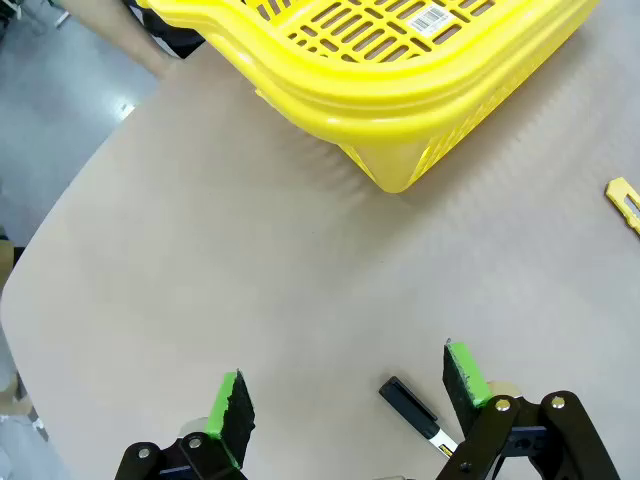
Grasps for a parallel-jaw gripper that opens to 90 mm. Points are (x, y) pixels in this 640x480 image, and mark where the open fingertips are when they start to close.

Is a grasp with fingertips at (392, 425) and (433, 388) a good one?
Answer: Yes

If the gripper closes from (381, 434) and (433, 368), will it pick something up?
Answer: Yes

